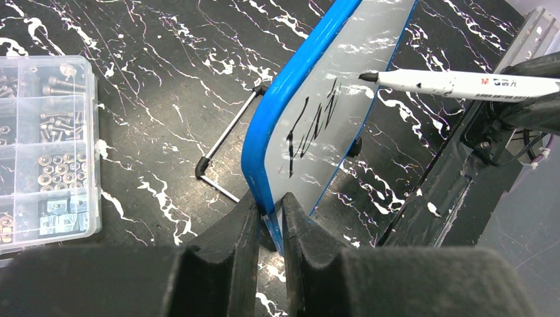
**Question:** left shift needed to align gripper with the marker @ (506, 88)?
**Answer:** no

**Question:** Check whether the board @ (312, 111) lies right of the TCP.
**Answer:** yes

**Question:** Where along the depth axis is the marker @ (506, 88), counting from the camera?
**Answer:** roughly 11.4 centimetres

